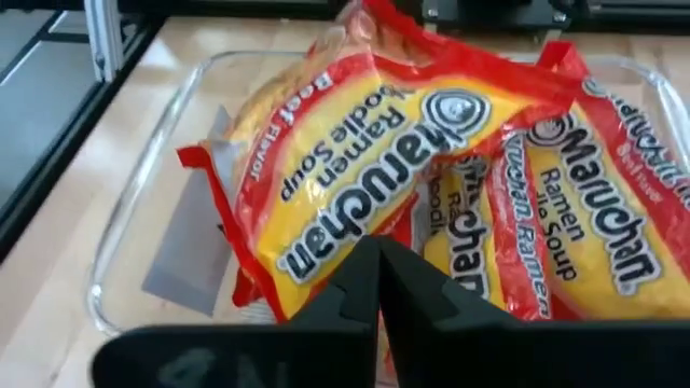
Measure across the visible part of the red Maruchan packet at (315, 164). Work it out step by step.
Actual size ≈ 12.6 cm
Edges: (228, 230), (471, 47)
Apparent size = √((471 − 228)² + (230 − 47)²) = 304 px
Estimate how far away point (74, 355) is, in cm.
22.6
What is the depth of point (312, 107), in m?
0.14
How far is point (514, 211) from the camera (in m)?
0.14
